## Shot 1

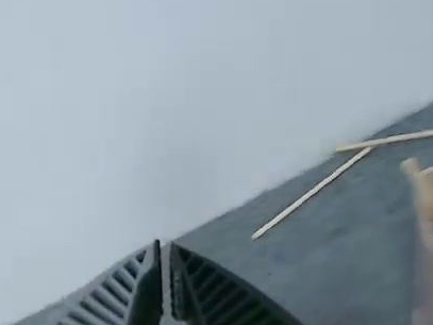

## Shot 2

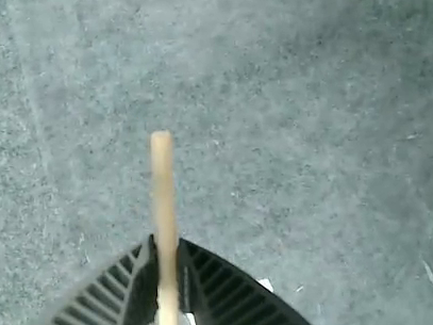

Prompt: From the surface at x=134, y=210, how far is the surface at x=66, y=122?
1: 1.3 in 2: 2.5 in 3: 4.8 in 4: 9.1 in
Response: 2: 2.5 in

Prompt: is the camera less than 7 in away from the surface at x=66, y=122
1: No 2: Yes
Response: 1: No

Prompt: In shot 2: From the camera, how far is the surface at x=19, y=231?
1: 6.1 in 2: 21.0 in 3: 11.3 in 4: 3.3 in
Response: 3: 11.3 in

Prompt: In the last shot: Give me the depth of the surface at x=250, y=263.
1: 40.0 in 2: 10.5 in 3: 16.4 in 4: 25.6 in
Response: 2: 10.5 in

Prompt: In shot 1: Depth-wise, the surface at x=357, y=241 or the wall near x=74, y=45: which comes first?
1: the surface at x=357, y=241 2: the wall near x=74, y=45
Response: 2: the wall near x=74, y=45

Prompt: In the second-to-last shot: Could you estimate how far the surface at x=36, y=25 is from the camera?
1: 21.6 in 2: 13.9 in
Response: 2: 13.9 in

